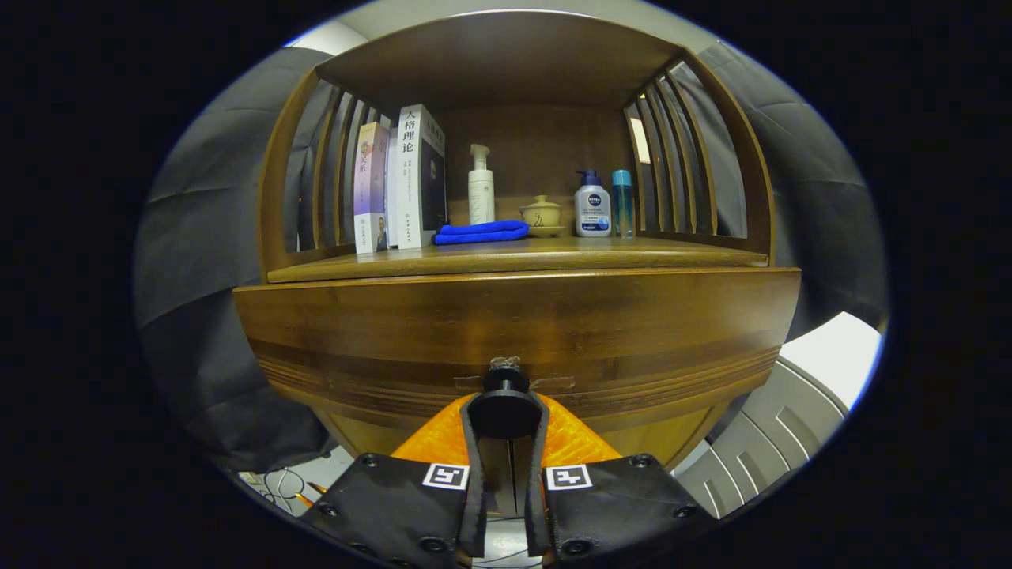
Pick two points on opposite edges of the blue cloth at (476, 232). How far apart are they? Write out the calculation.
Actual size ≈ 13.7 cm
Edge pixels: (436, 235), (528, 229)
Size in the image = √((528 − 436)² + (235 − 229)²) = 92 px
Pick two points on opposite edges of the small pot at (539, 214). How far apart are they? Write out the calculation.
Actual size ≈ 7.1 cm
Edge pixels: (519, 211), (560, 211)
Size in the image = 560 − 519 = 41 px
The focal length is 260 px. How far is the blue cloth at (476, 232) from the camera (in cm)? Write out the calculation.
Depth = focal length × actual size / size in the image = 260 × 13.7 / 92 = 38.7 cm
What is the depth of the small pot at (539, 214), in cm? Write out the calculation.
Depth = focal length × actual size / size in the image = 260 × 7.1 / 41 = 45.0 cm
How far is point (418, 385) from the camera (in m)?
0.172
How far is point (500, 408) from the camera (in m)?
0.123
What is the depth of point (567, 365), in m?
0.165
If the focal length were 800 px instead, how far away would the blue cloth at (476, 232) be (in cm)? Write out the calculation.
Depth = focal length × actual size / size in the image = 800 × 13.7 / 92 = 119.1 cm
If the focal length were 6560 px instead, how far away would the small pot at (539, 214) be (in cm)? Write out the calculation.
Depth = focal length × actual size / size in the image = 6560 × 7.1 / 41 = 1136.0 cm
